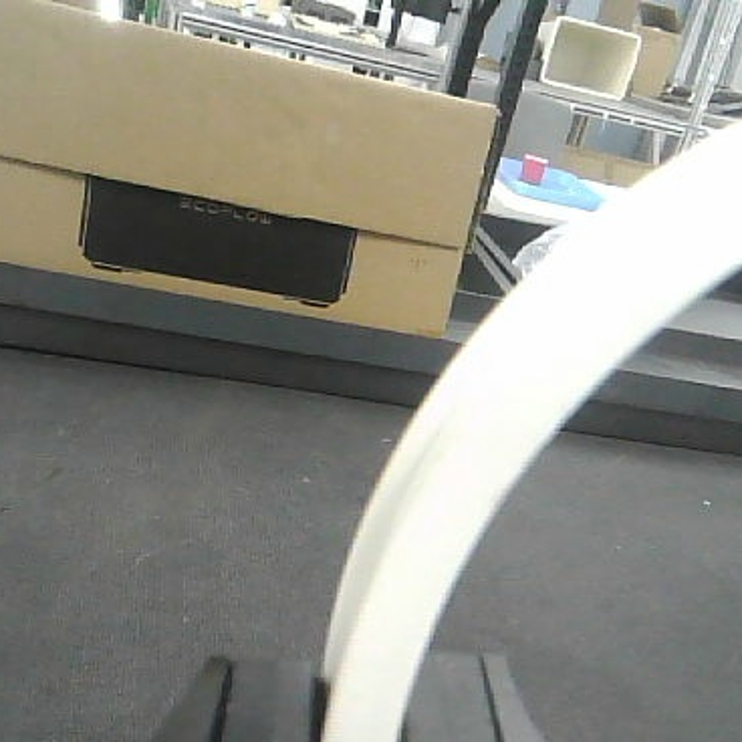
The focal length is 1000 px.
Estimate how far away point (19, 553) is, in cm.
65.5
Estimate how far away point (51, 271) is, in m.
0.89
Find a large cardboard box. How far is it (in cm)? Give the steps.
Pixel: (190, 166)
Edges: (186, 294), (231, 48)
Span in pixels = sqrt((231 - 186)**2 + (294 - 48)**2) = 250 px
True span ~ 21.8 cm
Depth = focal length * true span / span in pixels = 1000 * 21.8 / 250 = 87.2 cm
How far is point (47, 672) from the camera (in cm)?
56.3
